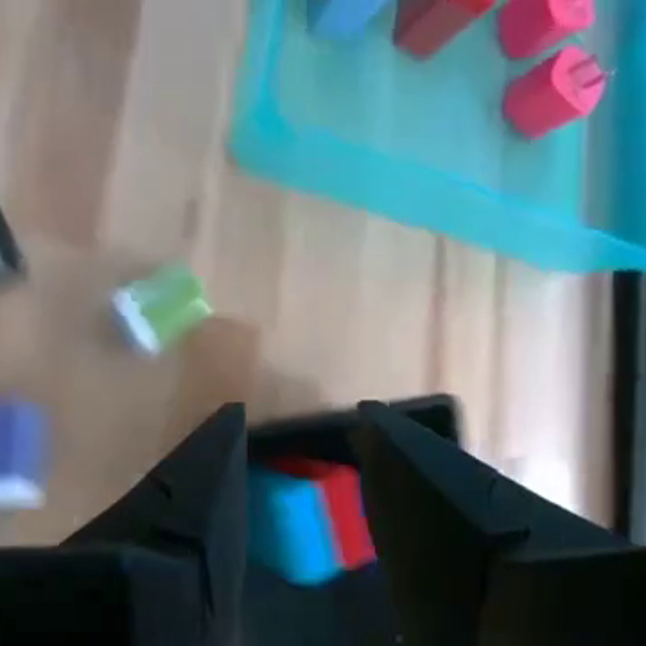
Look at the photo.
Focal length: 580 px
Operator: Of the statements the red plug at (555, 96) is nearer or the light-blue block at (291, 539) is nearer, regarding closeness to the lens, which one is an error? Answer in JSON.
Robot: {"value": "the red plug is nearer"}
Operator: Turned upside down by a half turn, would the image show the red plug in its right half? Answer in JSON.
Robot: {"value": "no"}
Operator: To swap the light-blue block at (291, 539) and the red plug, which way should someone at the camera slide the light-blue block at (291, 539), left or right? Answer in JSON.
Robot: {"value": "right"}
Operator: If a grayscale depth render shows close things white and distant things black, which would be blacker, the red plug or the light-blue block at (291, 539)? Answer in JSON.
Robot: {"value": "the red plug"}
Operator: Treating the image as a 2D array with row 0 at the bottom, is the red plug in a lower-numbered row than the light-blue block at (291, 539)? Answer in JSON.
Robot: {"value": "no"}
